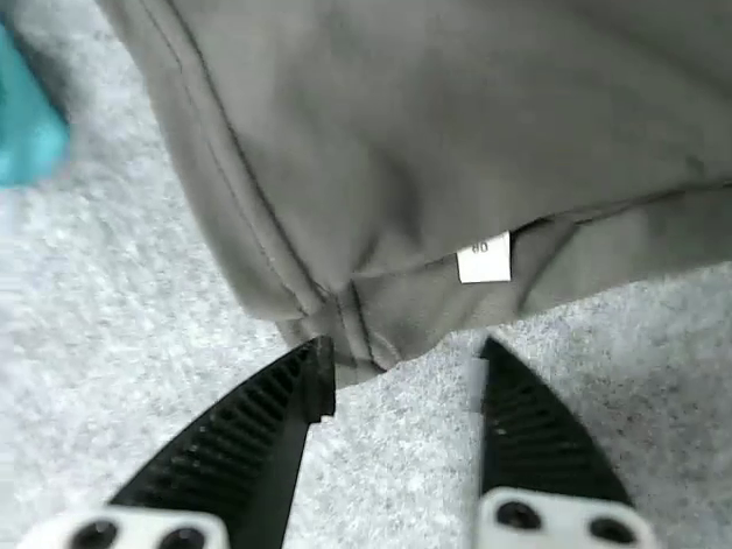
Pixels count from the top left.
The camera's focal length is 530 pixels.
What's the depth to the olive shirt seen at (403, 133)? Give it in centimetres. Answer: I'd say 16.0cm.
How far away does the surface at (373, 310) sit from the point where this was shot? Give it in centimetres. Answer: 17.9cm or so.
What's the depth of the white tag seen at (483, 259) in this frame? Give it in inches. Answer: The camera is 6.7in from the white tag seen at (483, 259).
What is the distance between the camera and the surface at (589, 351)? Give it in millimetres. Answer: 177mm or so.
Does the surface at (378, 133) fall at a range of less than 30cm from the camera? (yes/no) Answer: Yes
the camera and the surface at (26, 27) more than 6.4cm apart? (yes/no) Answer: Yes
